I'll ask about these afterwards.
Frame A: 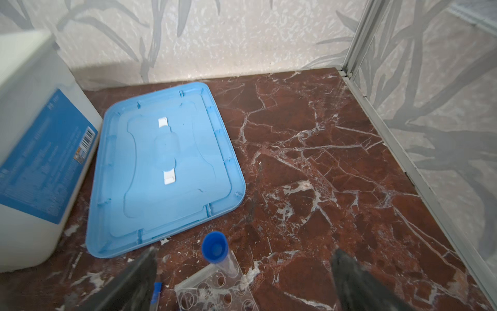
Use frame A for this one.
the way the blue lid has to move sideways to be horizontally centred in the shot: right.
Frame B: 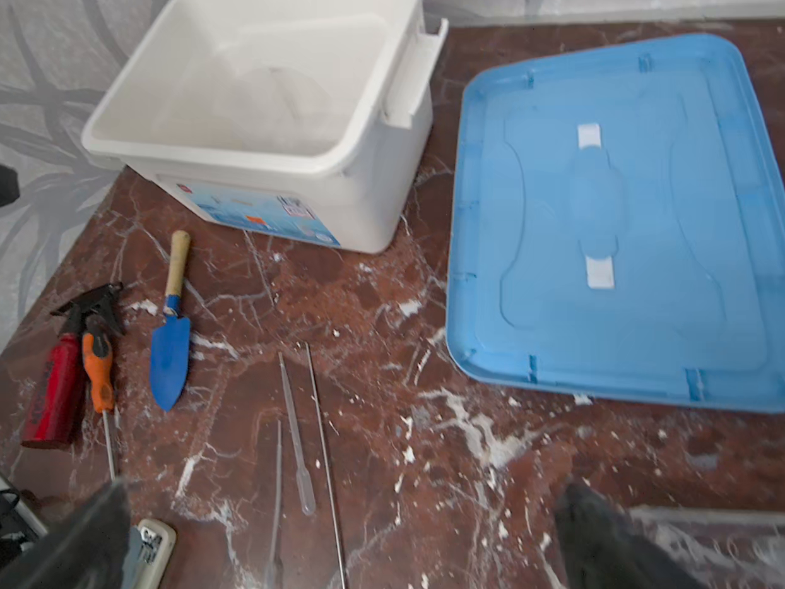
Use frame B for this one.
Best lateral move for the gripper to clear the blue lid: left.
